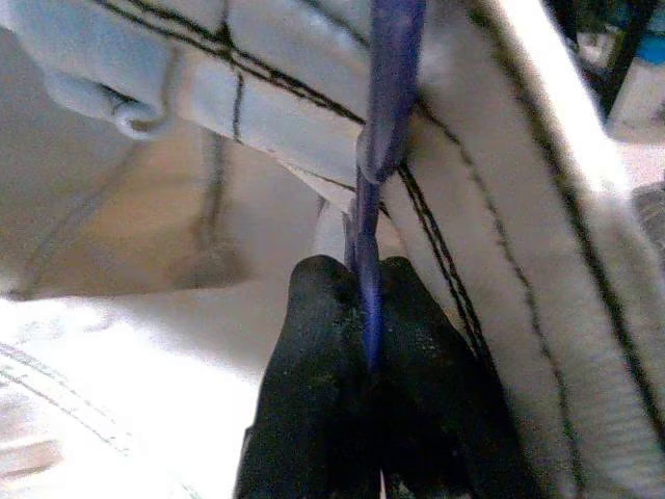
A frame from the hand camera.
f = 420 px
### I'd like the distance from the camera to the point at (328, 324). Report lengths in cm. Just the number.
6.4

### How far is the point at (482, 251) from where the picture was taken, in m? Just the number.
0.061

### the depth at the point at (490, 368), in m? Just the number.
0.067

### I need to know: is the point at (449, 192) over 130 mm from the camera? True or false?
False.

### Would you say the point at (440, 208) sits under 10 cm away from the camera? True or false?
True.

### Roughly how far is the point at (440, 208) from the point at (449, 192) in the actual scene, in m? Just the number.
0.004

